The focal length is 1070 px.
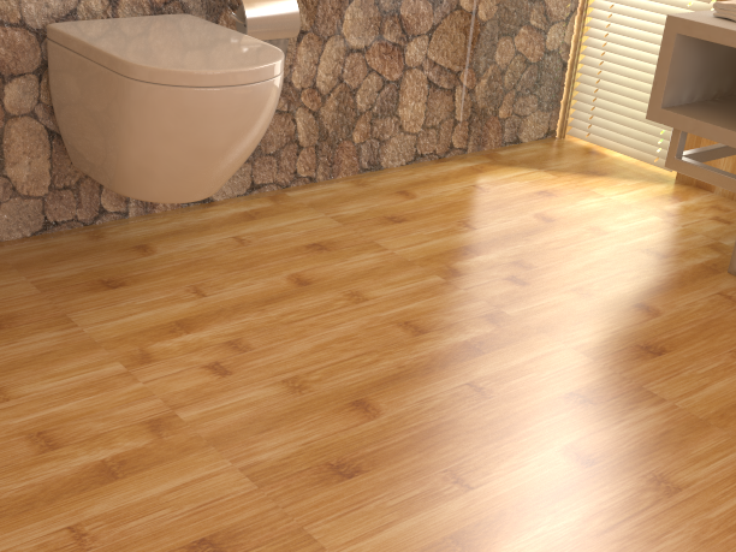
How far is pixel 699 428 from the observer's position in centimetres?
200

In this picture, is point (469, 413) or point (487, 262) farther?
point (487, 262)

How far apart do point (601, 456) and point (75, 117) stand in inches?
52.1

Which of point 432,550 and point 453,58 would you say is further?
point 453,58

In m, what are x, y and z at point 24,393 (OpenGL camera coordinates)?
(-0.62, -0.21, -1.90)

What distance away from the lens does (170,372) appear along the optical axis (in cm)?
201

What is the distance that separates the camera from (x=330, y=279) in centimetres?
246

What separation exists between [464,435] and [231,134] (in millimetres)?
780

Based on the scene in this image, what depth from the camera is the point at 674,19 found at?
2.68 metres

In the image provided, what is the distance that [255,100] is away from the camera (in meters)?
2.16

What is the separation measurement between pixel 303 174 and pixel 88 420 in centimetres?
130

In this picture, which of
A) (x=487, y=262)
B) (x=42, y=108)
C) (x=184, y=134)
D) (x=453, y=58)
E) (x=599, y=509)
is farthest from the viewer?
(x=453, y=58)

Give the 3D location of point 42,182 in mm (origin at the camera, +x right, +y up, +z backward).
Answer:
(-761, 219, -2472)

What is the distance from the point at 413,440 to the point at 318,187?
129cm

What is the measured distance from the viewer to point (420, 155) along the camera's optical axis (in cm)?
325

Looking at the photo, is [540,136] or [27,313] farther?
[540,136]

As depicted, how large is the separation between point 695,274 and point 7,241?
1667 millimetres

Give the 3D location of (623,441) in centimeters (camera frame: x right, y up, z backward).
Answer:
(46, -30, -193)

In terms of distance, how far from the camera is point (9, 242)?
247cm

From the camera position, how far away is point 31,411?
1.85 m

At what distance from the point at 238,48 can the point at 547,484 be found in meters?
1.11

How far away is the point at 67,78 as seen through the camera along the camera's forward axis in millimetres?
2302

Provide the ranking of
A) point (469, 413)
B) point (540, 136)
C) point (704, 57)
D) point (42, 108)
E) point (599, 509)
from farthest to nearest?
point (540, 136), point (704, 57), point (42, 108), point (469, 413), point (599, 509)
